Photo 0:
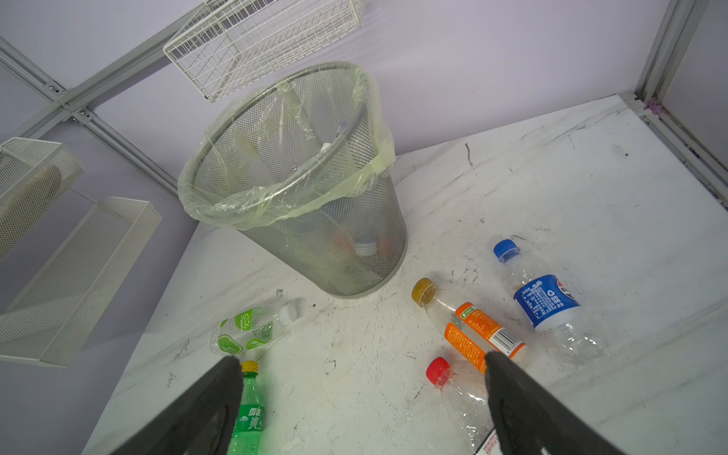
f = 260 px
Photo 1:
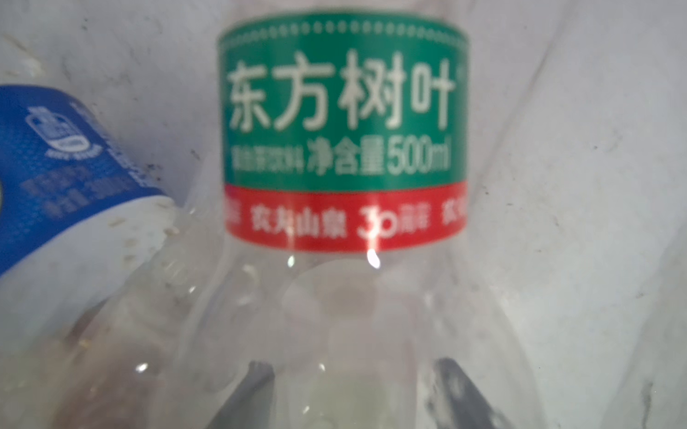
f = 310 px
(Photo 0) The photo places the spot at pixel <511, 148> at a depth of 51.2 cm.
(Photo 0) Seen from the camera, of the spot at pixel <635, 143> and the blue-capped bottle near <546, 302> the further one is the spot at pixel <635, 143>.
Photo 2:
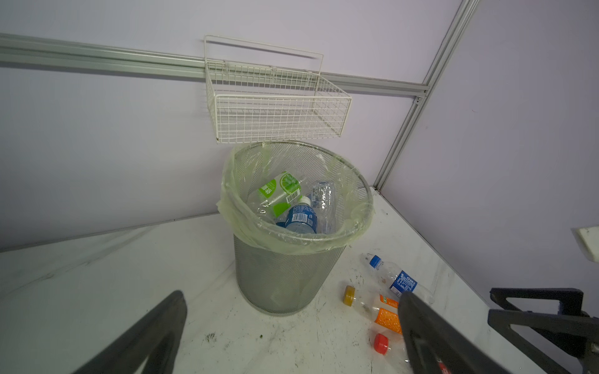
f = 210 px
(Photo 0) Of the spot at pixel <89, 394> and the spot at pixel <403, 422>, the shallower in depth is the spot at pixel <403, 422>.
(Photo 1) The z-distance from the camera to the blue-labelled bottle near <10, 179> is 7.9 cm.
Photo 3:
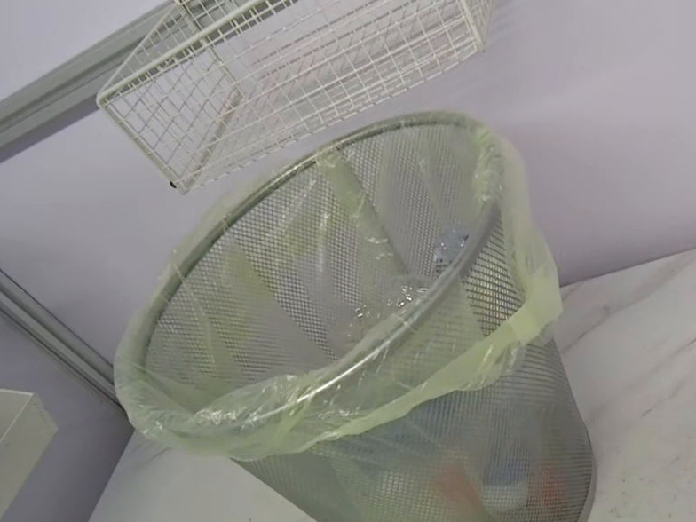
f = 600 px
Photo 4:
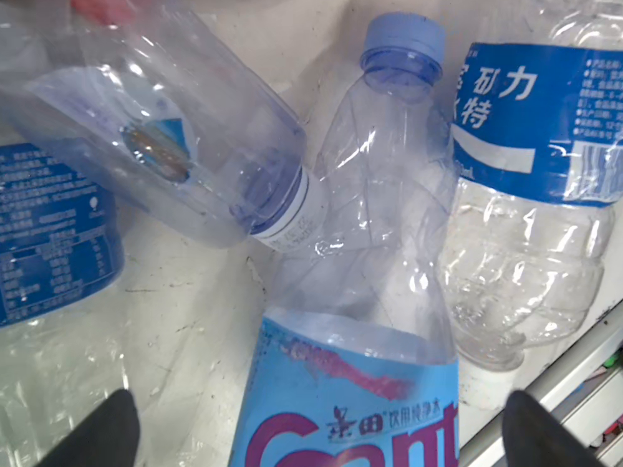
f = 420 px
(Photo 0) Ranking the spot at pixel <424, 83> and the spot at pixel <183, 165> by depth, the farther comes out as the spot at pixel <183, 165>.
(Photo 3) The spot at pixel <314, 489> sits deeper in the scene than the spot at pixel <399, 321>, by 5.9 cm.
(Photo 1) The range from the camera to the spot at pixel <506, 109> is 11.0 cm.
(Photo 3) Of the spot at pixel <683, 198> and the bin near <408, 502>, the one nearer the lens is the bin near <408, 502>.
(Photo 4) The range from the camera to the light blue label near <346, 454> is 12.3 cm.
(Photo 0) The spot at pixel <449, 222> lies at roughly 47.6 cm from the camera.
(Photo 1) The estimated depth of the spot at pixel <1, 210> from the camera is 7.6 cm.
